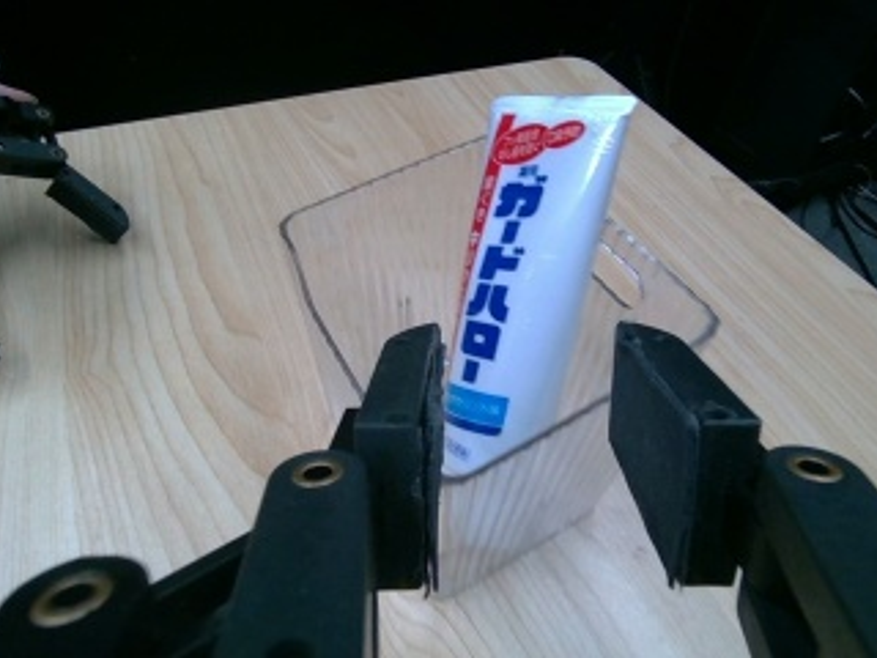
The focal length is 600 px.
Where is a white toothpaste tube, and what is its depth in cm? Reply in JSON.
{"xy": [554, 132], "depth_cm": 18.4}
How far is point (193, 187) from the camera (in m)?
0.358
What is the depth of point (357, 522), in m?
0.059
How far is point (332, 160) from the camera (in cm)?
38.9
